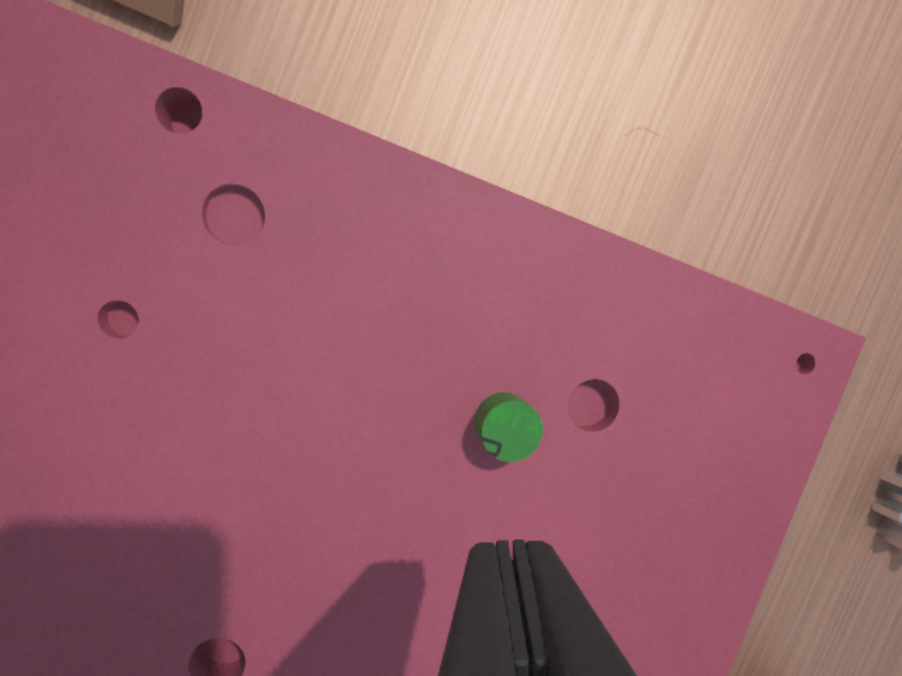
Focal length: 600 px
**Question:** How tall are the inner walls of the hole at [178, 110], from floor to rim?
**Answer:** 11 millimetres

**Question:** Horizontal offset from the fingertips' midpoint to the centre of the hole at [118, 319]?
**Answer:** 81 millimetres

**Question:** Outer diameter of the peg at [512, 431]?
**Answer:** 14 millimetres

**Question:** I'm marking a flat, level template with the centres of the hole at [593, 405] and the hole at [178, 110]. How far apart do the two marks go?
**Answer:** 111 millimetres

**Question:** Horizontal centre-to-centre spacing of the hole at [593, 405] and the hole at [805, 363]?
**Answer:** 55 millimetres

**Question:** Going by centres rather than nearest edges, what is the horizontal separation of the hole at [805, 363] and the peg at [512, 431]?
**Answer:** 78 millimetres

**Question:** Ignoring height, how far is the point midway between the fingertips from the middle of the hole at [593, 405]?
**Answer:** 34 millimetres

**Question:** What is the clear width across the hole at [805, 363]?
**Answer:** 5 millimetres

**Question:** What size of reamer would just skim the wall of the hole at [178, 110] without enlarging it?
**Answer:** 9 millimetres

